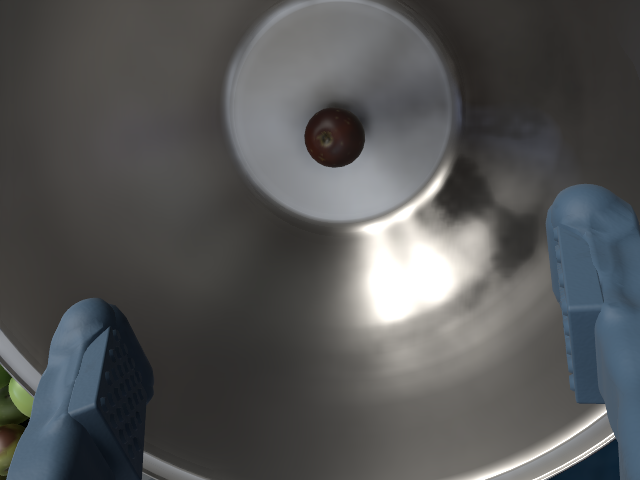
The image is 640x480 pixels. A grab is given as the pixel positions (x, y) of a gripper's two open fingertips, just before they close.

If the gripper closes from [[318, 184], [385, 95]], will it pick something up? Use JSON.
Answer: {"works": true}

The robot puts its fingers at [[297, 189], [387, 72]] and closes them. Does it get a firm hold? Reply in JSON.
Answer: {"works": true}

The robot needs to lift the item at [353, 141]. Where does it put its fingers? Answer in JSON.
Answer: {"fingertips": [[292, 105], [382, 158]]}

